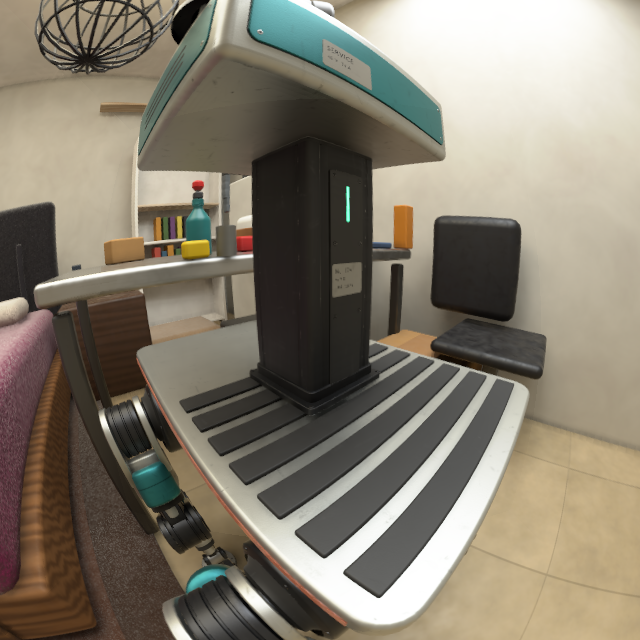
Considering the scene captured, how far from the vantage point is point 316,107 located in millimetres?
157

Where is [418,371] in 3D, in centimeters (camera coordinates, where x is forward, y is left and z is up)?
(35.9, -13.3, -6.9)

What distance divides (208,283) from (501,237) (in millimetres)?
2735

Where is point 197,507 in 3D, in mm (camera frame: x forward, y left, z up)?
(736, 411, -630)

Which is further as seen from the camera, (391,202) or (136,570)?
(391,202)

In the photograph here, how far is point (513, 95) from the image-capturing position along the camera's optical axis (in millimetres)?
808

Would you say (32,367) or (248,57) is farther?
(32,367)

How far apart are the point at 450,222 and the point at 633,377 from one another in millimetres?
1168

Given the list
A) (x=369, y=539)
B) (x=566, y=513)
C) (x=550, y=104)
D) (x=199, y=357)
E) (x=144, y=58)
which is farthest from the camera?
(x=144, y=58)

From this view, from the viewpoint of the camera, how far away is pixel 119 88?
1667 mm

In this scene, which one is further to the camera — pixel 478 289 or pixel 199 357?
pixel 478 289

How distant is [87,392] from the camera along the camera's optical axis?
0.455m

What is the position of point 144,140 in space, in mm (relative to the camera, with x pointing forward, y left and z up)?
(199, 172, 176)

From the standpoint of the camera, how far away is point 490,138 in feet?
3.217

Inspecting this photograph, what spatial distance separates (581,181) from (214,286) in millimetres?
3120

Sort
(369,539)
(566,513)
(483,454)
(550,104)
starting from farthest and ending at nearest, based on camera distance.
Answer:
1. (550,104)
2. (566,513)
3. (483,454)
4. (369,539)

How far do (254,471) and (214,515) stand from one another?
0.790 m

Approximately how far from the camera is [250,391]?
32.3cm

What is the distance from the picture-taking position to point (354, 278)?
0.287 metres

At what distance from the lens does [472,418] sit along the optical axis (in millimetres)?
253

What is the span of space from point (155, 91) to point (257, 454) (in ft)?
1.120

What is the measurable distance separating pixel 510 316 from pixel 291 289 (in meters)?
1.118

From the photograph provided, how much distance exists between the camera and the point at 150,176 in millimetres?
2147
